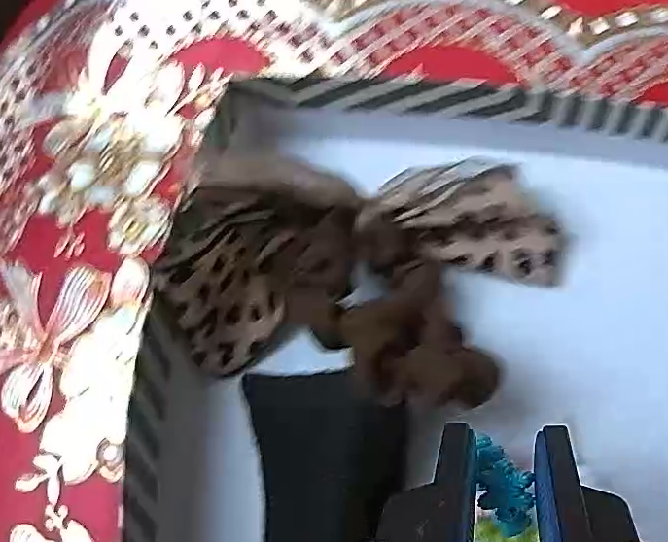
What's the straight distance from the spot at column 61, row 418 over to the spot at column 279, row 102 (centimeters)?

14.4

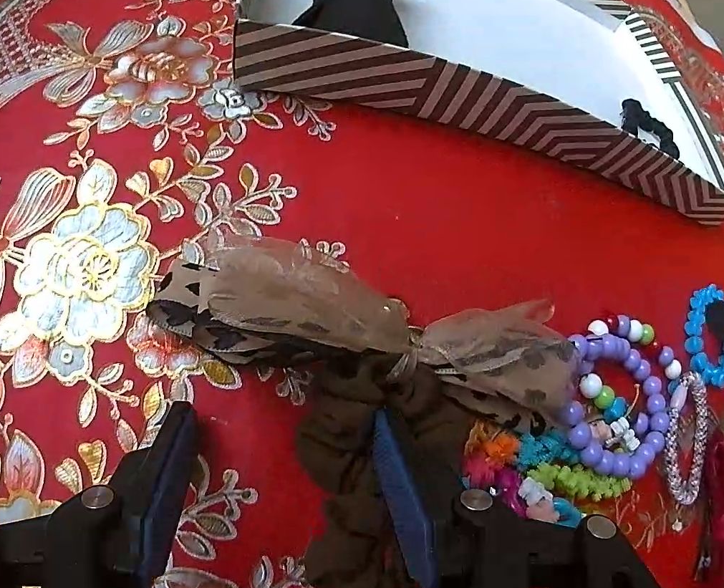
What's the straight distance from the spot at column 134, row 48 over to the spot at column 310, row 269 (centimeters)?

15.4

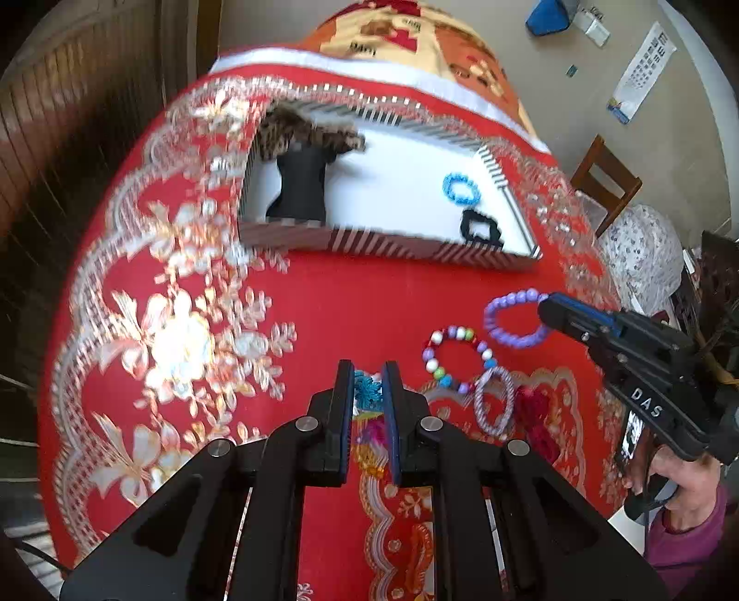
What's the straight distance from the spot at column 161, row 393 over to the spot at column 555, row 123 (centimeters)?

121.5

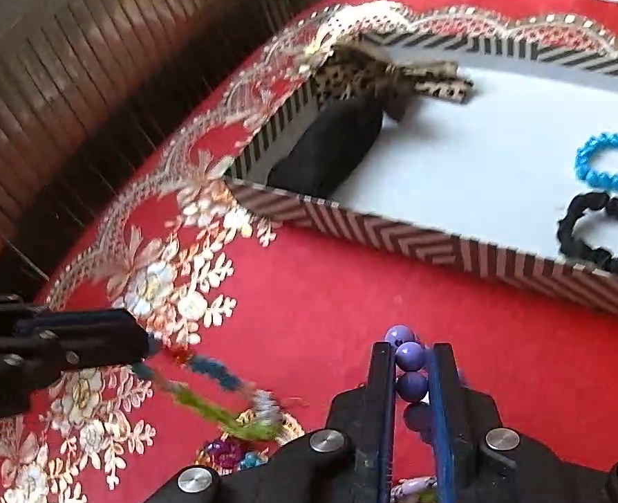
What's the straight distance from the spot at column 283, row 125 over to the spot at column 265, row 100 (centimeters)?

10.9

